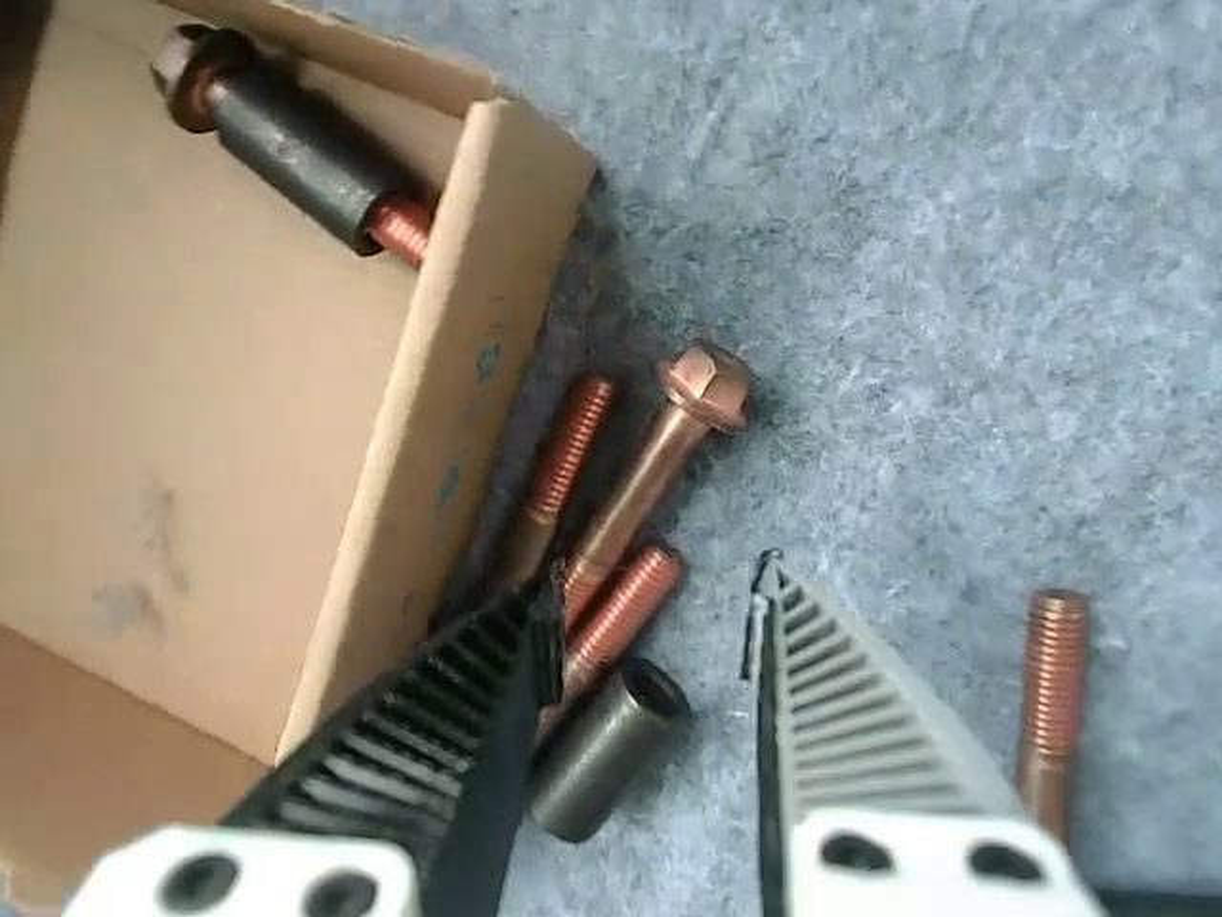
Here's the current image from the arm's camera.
wondering how long the dark sleeve is
Measure in cm. Answer: 3.8
Depth check: which is nearer the camera, the cardboard box or the dark sleeve? Answer: cardboard box
Can you estimate how wide the dark sleeve actually is? Measure in cm. Answer: 1.7
